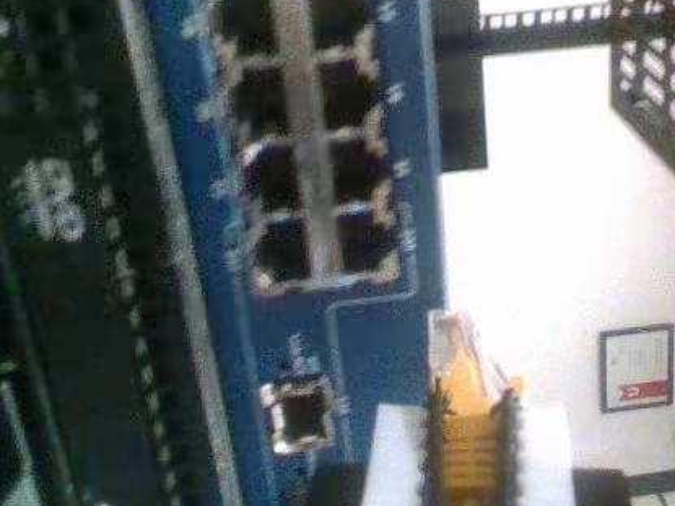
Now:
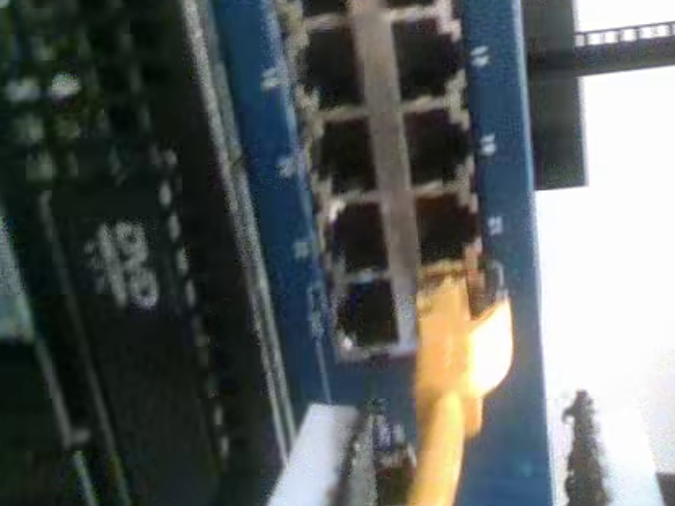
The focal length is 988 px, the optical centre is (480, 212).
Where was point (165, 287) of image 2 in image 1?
[90, 220]
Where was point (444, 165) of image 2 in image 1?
[354, 112]
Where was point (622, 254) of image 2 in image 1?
[521, 235]
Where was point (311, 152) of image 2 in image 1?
[229, 97]
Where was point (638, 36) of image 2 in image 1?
[537, 20]
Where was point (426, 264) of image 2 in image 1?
[338, 205]
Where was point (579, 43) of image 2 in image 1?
[480, 26]
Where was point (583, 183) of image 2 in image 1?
[483, 165]
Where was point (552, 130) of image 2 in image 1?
[453, 113]
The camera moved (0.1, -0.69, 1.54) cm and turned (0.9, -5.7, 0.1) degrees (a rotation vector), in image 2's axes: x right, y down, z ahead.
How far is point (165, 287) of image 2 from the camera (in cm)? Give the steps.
In image 1: (90, 220)
Lens distortion: small
Corrected for the turn = (90, 220) rotated by (-0.9, 5.7, -0.1) degrees = (200, 236)
Shift in y = 236 - 287 = -51 px
Pixels from centre = 236 - 212 = 24 px
Depth = (focal length × move down - pixels from centre × move ahead) / shift = (988 × (-0.69) - 24 × 1.54) / (-51) = (-681.72 - 36.96) / (-51) = -718.68 / (-51) = 14.1 cm
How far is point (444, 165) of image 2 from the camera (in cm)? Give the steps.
In image 1: (354, 112)
Lens distortion: small
Corrected for the turn = (354, 112) rotated by (-0.9, 5.7, -0.1) degrees = (453, 129)
Shift in y = 129 - 165 = -36 px
Pixels from centre = 129 - 212 = -83 px
Depth = (focal length × move down - pixels from centre × move ahead) / shift = (988 × (-0.69) - (-83) × 1.54) / (-36) = (-681.72 - (-127.82)) / (-36) = -553.9 / (-36) = 15.4 cm
